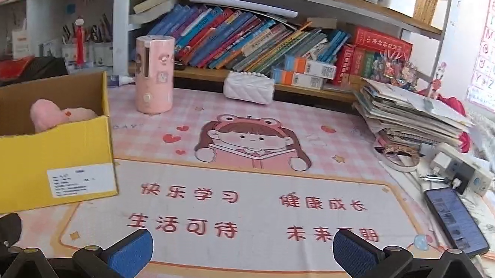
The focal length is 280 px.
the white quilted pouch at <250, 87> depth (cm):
67.6
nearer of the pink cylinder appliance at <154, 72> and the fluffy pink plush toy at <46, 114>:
fluffy pink plush toy
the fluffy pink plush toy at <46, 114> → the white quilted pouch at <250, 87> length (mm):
478
